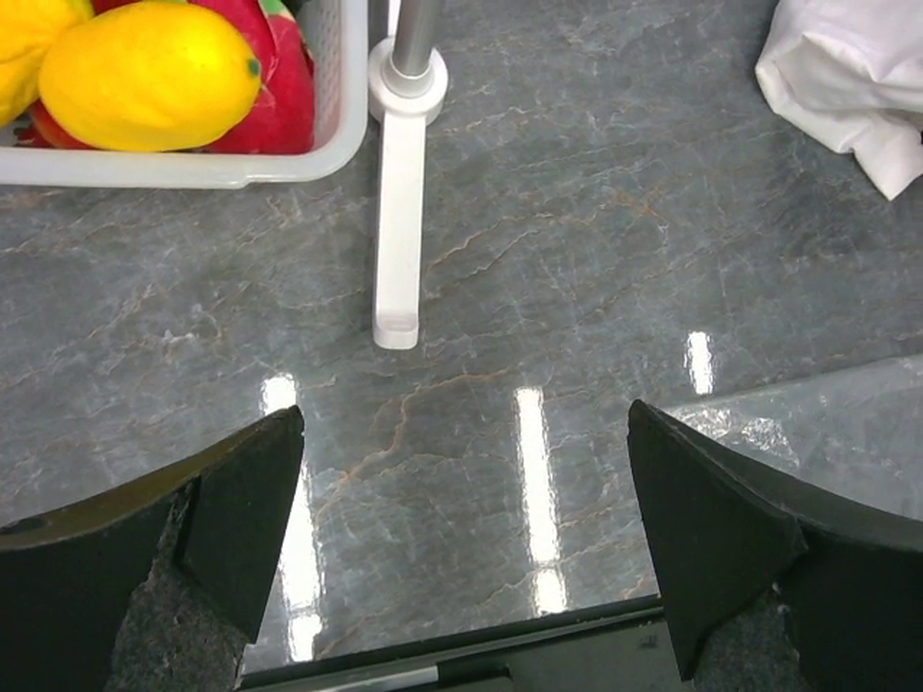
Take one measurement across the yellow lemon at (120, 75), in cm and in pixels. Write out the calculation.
True size: about 9.7 cm
Edges: (39, 75), (258, 75)
Apparent size = 258 - 39 = 219 px
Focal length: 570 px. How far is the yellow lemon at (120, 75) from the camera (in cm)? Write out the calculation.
Distance = focal length * true size / apparent size = 570 * 9.7 / 219 = 25.2 cm
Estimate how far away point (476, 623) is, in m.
0.40
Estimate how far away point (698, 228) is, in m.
0.45
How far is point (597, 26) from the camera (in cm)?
44.3
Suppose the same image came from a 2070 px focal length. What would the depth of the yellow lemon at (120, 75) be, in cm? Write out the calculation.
Distance = focal length * true size / apparent size = 2070 * 9.7 / 219 = 91.7 cm
